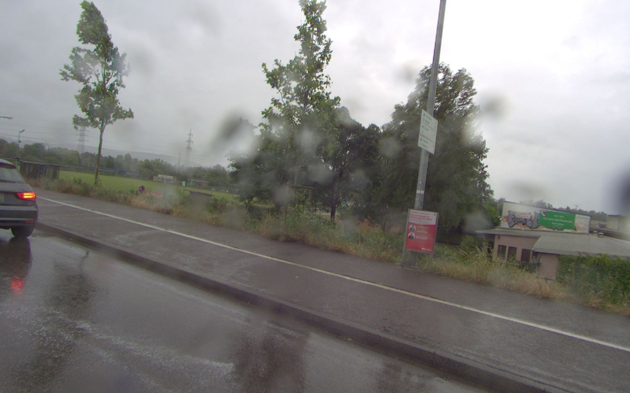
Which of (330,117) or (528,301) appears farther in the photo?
(330,117)

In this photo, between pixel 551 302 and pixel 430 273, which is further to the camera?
pixel 430 273

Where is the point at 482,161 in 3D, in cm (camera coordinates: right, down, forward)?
(2349, -474, 5138)

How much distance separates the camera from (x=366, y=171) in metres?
38.7

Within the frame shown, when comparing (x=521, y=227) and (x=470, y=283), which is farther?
(x=521, y=227)

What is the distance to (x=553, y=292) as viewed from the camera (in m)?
6.77

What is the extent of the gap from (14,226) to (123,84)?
14343 millimetres

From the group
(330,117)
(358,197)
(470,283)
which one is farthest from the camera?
(358,197)

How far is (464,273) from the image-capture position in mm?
7622

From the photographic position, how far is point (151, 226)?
32.5 ft

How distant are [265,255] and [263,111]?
20.4 feet

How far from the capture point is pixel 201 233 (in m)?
9.52

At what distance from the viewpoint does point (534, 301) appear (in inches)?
248

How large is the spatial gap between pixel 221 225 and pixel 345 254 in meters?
4.27

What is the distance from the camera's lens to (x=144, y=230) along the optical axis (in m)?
9.07

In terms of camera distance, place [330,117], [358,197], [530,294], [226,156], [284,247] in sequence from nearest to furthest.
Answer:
[530,294] → [284,247] → [330,117] → [358,197] → [226,156]

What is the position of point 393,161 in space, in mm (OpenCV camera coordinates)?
(6841, -2950, 32155)

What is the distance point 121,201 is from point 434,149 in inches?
456

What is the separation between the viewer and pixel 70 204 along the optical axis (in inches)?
493

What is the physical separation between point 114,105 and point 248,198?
29.5 m

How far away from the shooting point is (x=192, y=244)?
800 centimetres

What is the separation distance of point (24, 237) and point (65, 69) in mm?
12729

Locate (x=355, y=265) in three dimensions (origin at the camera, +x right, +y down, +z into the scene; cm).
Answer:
(87, 139, 776)
